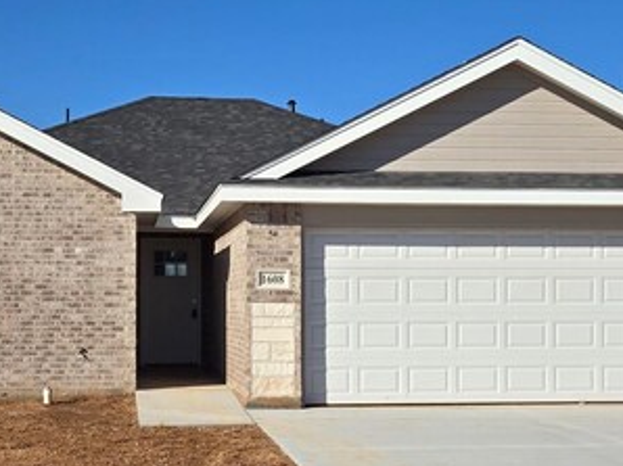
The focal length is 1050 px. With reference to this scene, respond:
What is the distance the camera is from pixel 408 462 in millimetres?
10045

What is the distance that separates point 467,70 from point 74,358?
23.0 ft

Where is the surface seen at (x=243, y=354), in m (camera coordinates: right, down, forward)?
(-0.96, 1.72, 14.84)

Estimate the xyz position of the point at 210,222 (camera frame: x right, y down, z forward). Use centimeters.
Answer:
(-169, -17, 1760)

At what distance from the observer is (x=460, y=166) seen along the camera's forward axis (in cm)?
1517

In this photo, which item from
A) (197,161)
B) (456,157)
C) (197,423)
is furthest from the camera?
(197,161)

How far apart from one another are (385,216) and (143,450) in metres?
5.40

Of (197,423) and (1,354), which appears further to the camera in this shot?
(1,354)

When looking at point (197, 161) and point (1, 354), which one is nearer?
point (1, 354)

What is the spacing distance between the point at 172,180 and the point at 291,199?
246 inches

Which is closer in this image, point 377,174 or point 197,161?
point 377,174

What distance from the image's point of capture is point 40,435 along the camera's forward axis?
11892mm

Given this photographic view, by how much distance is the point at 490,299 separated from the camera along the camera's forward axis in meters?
14.8

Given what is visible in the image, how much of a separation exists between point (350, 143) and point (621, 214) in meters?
4.01

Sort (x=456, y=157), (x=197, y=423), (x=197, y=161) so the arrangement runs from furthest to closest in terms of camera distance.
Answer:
1. (x=197, y=161)
2. (x=456, y=157)
3. (x=197, y=423)

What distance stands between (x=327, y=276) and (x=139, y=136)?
9105mm

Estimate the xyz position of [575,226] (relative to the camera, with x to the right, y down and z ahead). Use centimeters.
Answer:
(374, -8, 1505)

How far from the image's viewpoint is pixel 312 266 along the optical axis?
14.5 meters

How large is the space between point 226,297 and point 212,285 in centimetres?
314

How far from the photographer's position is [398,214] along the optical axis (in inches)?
579

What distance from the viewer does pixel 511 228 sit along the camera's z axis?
48.9ft

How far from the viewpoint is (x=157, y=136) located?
22421mm

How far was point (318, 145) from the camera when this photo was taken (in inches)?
569
